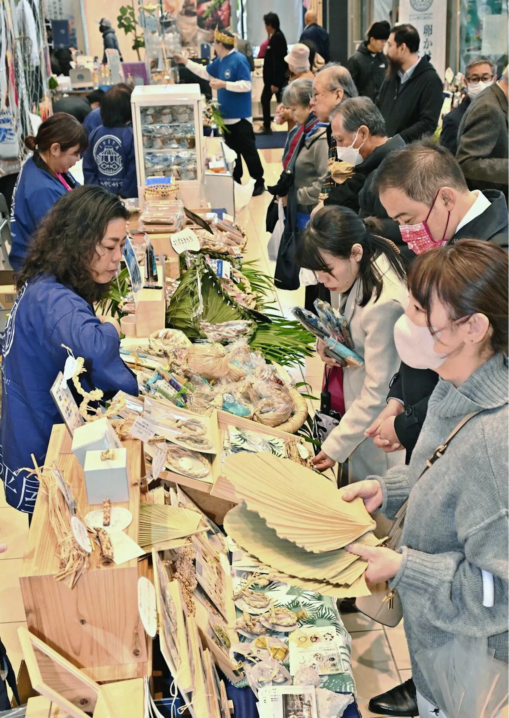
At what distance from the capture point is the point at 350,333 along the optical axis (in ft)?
9.25

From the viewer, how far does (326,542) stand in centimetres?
162

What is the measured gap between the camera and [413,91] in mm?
5840

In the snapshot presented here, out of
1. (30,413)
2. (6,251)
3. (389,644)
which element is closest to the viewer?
(30,413)

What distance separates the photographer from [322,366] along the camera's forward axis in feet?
18.0

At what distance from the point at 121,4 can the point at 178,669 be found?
18771 mm

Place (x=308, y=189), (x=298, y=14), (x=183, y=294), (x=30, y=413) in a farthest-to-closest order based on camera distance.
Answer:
(x=298, y=14) > (x=308, y=189) > (x=183, y=294) > (x=30, y=413)

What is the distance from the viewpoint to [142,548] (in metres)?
1.68

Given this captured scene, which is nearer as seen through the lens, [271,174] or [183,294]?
[183,294]

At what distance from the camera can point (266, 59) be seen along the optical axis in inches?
498

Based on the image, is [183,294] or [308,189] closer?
[183,294]

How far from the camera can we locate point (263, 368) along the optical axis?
348cm

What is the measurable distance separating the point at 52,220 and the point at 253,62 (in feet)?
49.4

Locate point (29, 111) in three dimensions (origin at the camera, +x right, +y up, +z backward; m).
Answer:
(-2.54, 2.79, -8.05)

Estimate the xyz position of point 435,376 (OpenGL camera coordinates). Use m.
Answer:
(0.61, -0.06, -2.39)

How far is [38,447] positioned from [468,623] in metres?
1.51

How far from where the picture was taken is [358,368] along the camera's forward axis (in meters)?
2.88

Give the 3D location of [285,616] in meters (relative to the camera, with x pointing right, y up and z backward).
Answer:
(0.10, -0.81, -2.25)

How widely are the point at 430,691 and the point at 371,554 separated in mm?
466

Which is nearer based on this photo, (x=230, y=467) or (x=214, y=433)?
(x=230, y=467)

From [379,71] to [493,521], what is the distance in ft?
27.3

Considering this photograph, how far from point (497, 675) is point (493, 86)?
154 inches

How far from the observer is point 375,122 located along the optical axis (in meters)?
4.12
